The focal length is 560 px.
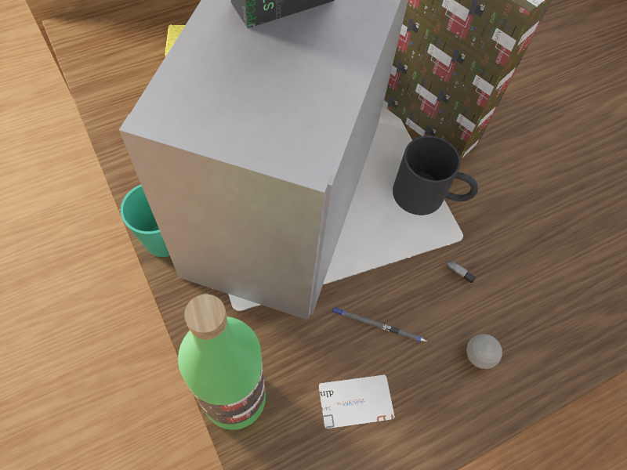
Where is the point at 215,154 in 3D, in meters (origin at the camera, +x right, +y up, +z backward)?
(-0.081, 0.067, -0.463)

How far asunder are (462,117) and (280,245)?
377 mm

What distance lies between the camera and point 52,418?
1249mm

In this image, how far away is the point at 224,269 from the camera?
0.666 metres

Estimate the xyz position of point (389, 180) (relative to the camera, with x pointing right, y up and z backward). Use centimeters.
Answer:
(11.5, 8.2, -83.6)

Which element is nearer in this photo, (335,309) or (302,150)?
(302,150)

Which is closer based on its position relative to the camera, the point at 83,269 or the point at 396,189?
the point at 396,189

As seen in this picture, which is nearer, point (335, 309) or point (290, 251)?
point (290, 251)

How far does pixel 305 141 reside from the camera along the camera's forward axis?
474 mm

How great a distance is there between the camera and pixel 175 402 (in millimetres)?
1280

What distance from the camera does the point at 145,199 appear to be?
0.728 metres

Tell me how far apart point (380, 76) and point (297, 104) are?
159 millimetres

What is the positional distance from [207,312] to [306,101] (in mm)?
207

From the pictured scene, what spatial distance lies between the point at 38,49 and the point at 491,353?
1691 mm

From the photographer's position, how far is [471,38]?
689mm

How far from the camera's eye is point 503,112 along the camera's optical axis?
0.913 m

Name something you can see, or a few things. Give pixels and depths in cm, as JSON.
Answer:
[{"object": "plug", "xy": [460, 271], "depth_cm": 76.0}, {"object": "mug", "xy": [431, 166], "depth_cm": 82.2}, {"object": "card", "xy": [356, 401], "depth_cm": 68.4}, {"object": "pen", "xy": [378, 324], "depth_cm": 72.5}]

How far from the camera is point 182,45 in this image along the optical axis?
20.42 inches
